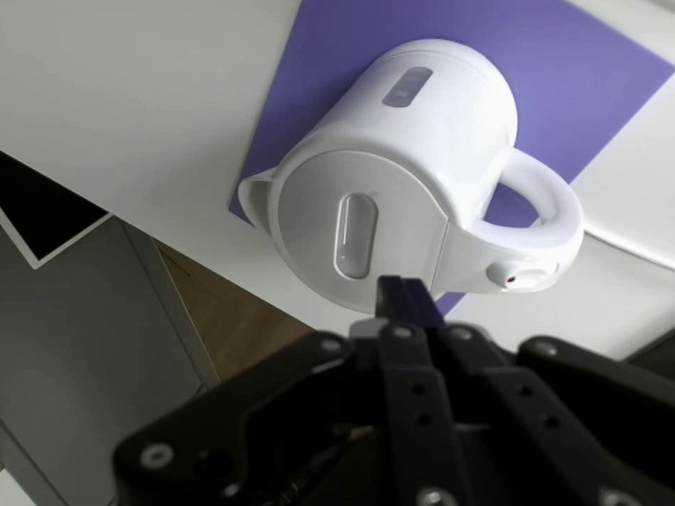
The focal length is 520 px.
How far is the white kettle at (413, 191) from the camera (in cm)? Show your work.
True size ≈ 14.7 cm
Edges: (337, 102), (499, 292)
Size in the image = √((499 − 337)² + (292 − 102)²) = 250 px
Distance from the camera = focal length × true size ÷ size in the image = 520 × 14.7 ÷ 250 = 30.6 cm
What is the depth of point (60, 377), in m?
1.53
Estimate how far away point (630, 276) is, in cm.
43.5
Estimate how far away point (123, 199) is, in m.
0.65
